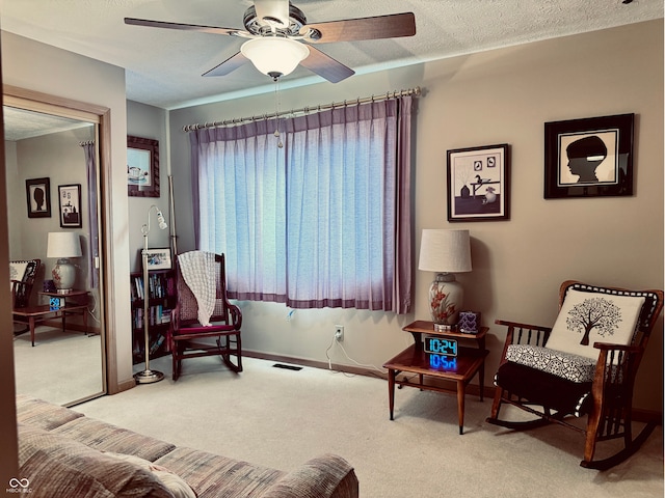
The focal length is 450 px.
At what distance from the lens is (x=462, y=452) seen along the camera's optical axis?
258cm

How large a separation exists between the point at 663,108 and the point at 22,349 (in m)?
4.43

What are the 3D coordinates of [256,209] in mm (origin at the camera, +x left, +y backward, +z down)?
(731, -4266, -383)

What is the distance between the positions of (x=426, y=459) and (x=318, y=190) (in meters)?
2.35

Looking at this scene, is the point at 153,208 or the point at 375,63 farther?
the point at 153,208

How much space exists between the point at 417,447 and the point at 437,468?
0.78 ft

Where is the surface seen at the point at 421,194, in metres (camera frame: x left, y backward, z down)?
(-0.73, -3.67, -0.45)

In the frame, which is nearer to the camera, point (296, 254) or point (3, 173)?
point (3, 173)

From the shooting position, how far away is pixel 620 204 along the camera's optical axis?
3.00m

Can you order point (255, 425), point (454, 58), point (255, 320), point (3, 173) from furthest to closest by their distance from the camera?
point (255, 320) > point (454, 58) > point (255, 425) > point (3, 173)

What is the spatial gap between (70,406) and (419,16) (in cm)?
362

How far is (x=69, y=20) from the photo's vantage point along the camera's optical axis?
2.76m

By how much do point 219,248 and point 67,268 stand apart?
1.46 metres

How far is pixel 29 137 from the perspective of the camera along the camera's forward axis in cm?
297

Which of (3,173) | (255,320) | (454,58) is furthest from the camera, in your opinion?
(255,320)

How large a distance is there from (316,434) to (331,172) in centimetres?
215

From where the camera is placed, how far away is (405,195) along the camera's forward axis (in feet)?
11.9

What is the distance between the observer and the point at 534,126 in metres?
3.25

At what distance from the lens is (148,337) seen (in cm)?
414

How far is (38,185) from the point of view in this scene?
3049 mm

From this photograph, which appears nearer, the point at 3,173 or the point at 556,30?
the point at 3,173

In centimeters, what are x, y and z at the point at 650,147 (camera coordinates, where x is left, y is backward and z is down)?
(-207, -290, -66)

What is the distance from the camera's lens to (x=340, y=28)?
6.95ft
